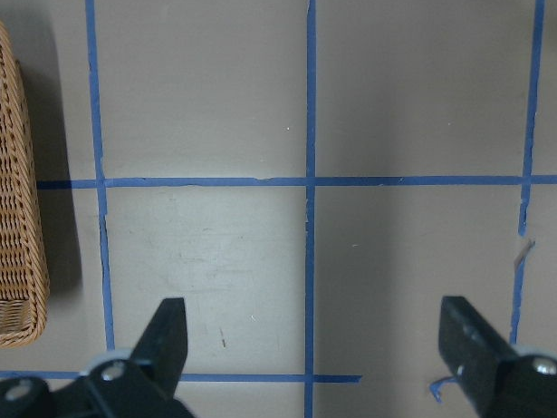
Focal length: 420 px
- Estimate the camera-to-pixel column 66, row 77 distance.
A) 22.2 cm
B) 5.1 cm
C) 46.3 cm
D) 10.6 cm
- C)
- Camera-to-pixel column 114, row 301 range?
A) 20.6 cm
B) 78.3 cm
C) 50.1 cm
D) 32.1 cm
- C)
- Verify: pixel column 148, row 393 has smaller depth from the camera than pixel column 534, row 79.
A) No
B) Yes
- B)
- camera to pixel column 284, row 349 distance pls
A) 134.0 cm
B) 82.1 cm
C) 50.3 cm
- C)
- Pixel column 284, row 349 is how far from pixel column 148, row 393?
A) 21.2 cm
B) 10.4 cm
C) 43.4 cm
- C)
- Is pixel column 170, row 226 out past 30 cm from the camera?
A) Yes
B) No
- A)
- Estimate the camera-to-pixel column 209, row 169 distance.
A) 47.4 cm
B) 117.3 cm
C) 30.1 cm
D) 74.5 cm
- A)
